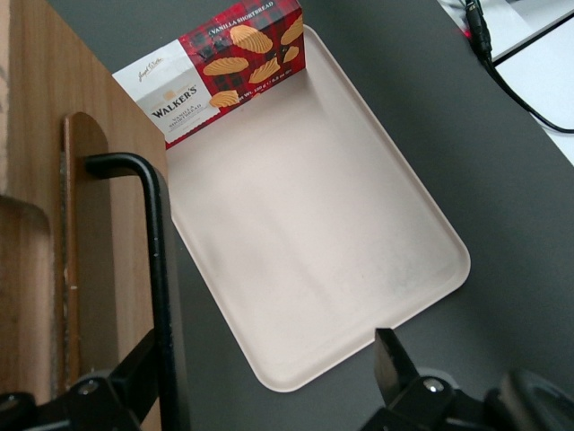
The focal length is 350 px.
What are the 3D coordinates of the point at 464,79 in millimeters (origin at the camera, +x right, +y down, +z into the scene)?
(215, -170, 427)

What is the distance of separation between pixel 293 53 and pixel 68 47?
280mm

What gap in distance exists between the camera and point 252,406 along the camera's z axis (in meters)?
0.375

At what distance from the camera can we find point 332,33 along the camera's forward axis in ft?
1.467

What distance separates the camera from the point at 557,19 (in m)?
0.436

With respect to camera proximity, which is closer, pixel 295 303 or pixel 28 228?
pixel 28 228

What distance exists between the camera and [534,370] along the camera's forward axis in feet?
1.200

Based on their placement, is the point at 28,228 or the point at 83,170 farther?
the point at 83,170

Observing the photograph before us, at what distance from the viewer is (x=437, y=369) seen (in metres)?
0.371

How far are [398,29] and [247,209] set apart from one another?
0.303 metres

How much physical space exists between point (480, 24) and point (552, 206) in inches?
9.40

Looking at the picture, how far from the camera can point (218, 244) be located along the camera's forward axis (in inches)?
16.01

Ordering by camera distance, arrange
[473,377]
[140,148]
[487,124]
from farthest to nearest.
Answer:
1. [487,124]
2. [473,377]
3. [140,148]

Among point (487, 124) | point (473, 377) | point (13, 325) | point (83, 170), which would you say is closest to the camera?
point (13, 325)

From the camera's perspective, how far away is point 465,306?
0.381 metres

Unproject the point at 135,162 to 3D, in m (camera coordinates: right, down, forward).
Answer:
(-0.067, -0.023, 0.148)

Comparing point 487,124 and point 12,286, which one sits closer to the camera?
point 12,286

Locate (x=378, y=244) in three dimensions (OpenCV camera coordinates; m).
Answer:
(0.101, 0.033, 0.397)

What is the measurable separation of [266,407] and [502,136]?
41.5 centimetres

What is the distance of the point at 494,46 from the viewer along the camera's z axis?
1.425 feet

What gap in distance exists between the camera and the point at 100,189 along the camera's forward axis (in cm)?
16.3

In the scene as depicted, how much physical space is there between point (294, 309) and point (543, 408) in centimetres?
31.7

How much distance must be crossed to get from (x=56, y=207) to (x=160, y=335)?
6.7 centimetres
